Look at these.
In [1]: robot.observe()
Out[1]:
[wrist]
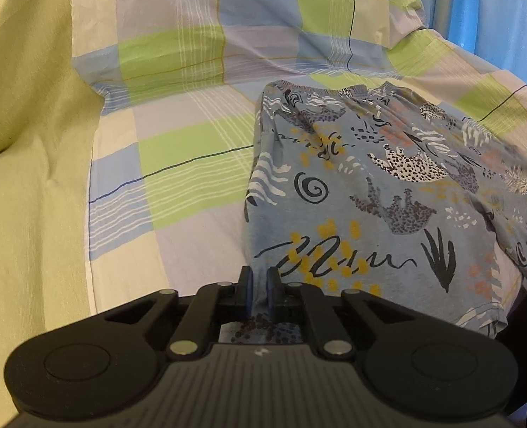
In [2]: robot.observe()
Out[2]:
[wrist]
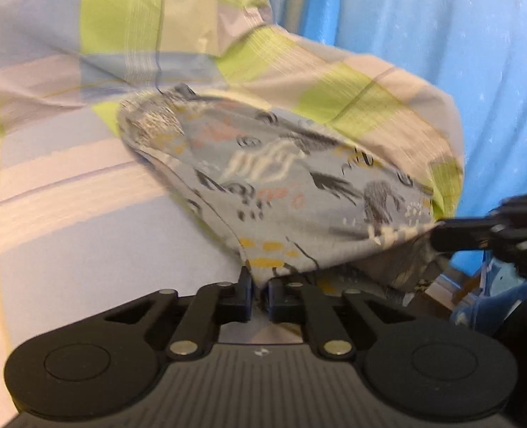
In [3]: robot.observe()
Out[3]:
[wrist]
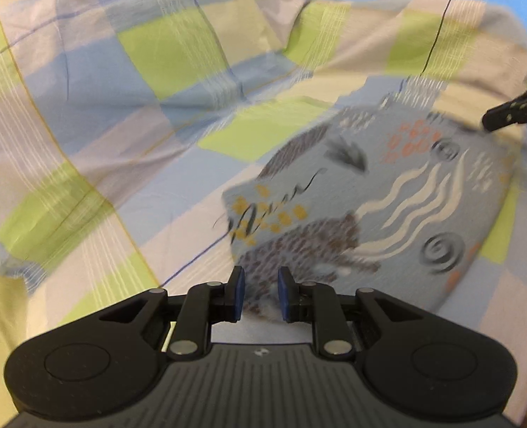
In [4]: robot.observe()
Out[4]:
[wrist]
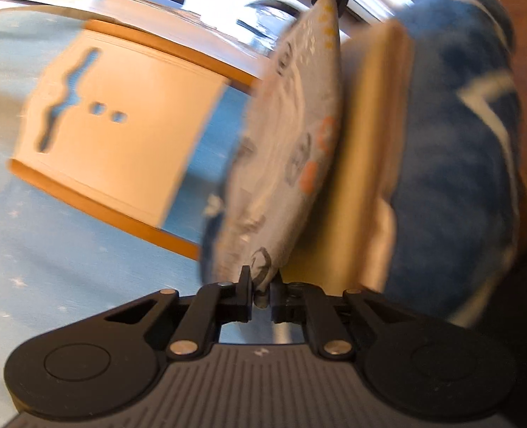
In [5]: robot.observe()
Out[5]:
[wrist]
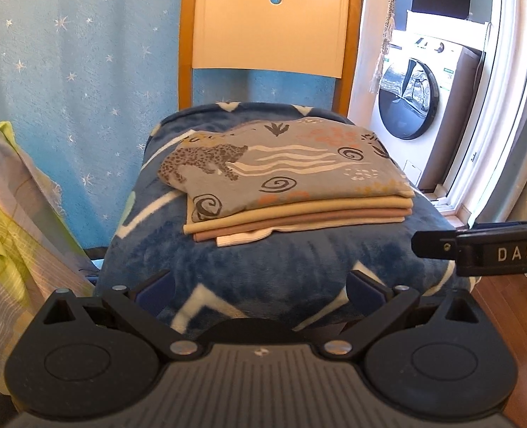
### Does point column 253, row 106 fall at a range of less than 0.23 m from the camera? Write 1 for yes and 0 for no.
0

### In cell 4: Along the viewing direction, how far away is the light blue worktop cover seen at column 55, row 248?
The camera sees the light blue worktop cover seen at column 55, row 248 at a depth of 0.357 m.

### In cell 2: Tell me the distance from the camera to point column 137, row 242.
From the look of it, point column 137, row 242 is 0.166 m from the camera.

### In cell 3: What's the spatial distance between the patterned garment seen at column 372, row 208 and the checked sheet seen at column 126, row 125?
The direct distance between the patterned garment seen at column 372, row 208 and the checked sheet seen at column 126, row 125 works out to 0.341 m.

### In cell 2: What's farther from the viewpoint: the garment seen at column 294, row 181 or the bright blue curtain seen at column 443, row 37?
Between the bright blue curtain seen at column 443, row 37 and the garment seen at column 294, row 181, the one that lies farther from the camera is the bright blue curtain.

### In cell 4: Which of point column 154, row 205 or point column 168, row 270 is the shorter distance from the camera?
Depth-wise, of point column 154, row 205 and point column 168, row 270, the nearer is point column 154, row 205.

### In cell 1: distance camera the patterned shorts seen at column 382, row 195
The camera sees the patterned shorts seen at column 382, row 195 at a depth of 0.227 m.

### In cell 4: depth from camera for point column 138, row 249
The camera is separated from point column 138, row 249 by 0.469 m.

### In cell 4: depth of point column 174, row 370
Point column 174, row 370 is at a depth of 0.049 m.

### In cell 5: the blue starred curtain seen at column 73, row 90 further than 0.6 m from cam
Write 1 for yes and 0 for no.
0

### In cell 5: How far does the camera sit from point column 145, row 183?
In camera coordinates, point column 145, row 183 has a depth of 0.299 m.

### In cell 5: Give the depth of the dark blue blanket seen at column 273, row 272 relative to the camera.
The dark blue blanket seen at column 273, row 272 appears at a camera distance of 0.219 m.

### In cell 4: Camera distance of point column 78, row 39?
The estimated depth of point column 78, row 39 from the camera is 0.302 m.

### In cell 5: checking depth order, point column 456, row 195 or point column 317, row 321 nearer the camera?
Between point column 456, row 195 and point column 317, row 321, the one that comes first in depth is point column 317, row 321.

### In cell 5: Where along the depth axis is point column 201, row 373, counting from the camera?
The photo places point column 201, row 373 at a depth of 0.051 m.

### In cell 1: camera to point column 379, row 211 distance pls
Point column 379, row 211 lies at roughly 0.212 m from the camera.

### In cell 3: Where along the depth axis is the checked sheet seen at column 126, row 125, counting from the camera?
The checked sheet seen at column 126, row 125 has a depth from the camera of 0.331 m.

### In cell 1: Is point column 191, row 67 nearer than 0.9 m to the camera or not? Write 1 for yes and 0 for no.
1

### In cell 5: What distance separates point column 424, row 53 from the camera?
Looking through the camera, point column 424, row 53 is about 0.881 m away.

